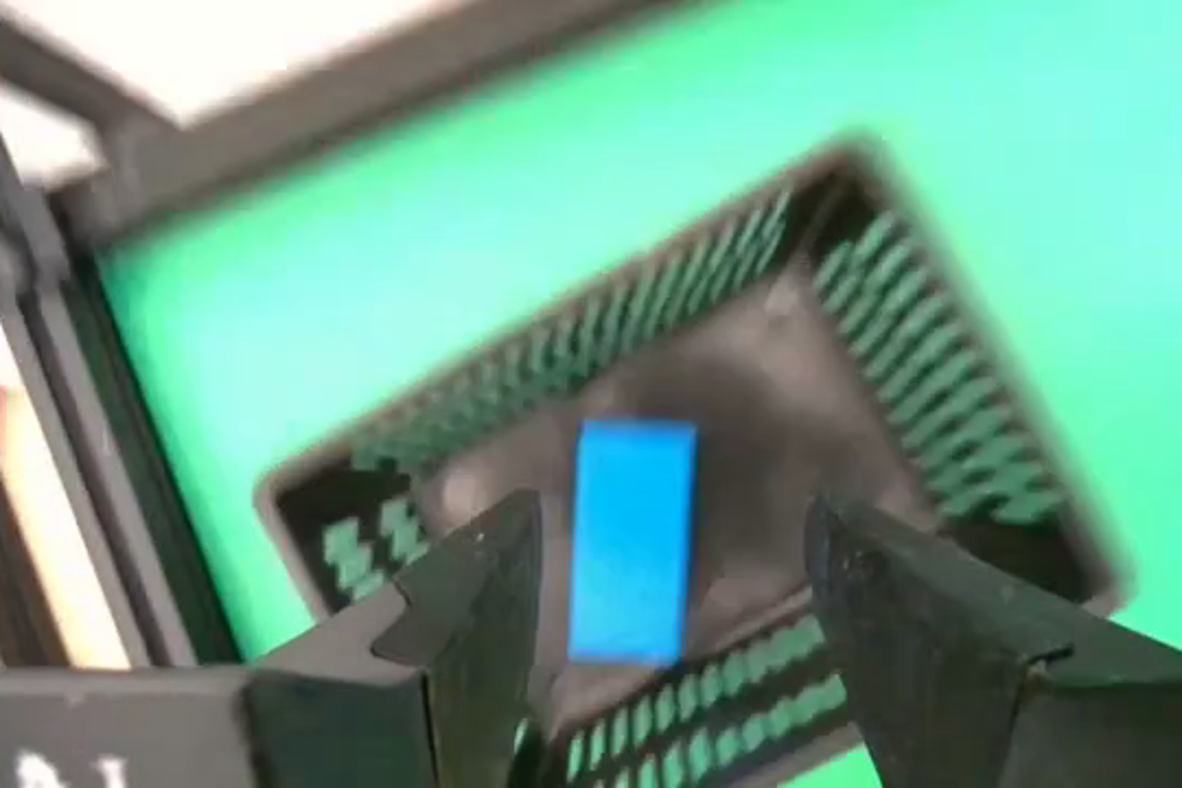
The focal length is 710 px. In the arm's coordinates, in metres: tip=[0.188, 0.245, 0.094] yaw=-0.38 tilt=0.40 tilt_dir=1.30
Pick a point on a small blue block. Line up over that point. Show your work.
Small blue block: at (633, 452)
Going straight down, the gripper lands at: (661, 491)
Offset right in the picture ≈ -0.007 m
Offset up in the picture ≈ 0.010 m
Picture right, in the arm's axes = (cos(yaw), sin(yaw)) = (cos(-0.38), sin(-0.38)) = (0.929, -0.371)
Picture up, in the arm's axes = (-sin(yaw), cos(yaw)) = (0.371, 0.929)
Move = offset right × picture right + offset up × picture up = -0.007 × (0.929, -0.371) + 0.010 × (0.371, 0.929) = (-0.003, 0.012) m
New position = tip + move = (0.188, 0.245) + (-0.003, 0.012) = (0.185, 0.257) m
Distance to move = √((-0.003)² + 0.012²) = 0.012 m
Lined up to begin with (within 0.02 m)? 0.012 < 0.02, so yes
